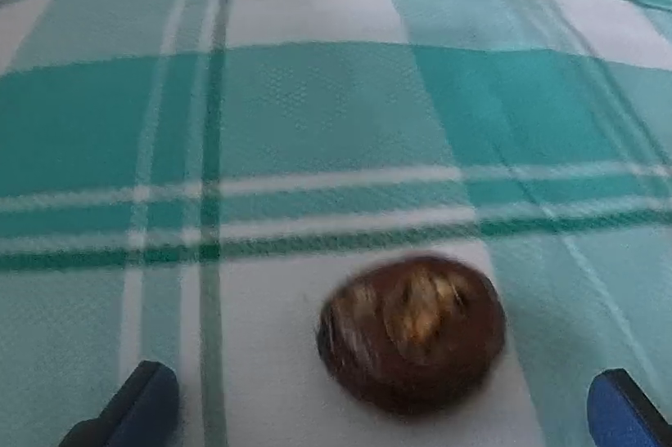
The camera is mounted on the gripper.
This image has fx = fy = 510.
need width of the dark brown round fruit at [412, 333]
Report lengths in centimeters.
4.2 centimeters

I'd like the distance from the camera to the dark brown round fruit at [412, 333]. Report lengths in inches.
4.2 inches

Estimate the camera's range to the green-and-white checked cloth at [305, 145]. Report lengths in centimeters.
16.1 centimeters

